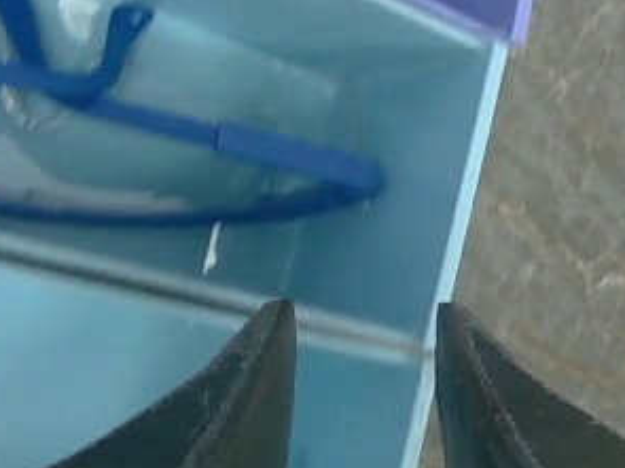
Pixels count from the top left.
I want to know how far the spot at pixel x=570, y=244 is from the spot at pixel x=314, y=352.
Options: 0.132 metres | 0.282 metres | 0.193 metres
0.132 metres
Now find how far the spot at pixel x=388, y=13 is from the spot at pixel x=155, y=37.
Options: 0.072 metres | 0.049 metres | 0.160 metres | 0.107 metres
0.072 metres
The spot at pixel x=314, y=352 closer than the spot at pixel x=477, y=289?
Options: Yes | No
Yes
